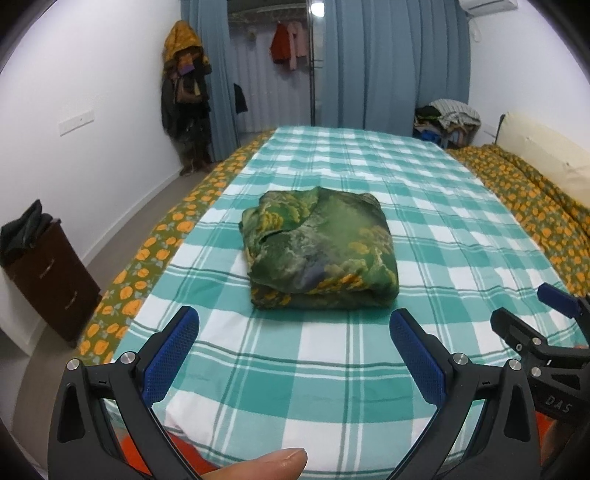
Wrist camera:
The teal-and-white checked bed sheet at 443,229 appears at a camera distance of 522 mm.
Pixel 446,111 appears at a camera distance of 1198 mm.
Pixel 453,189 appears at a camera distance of 712 mm.
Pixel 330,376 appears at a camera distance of 279 mm.
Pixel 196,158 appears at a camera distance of 2292 mm.
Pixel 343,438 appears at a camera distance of 210 mm.
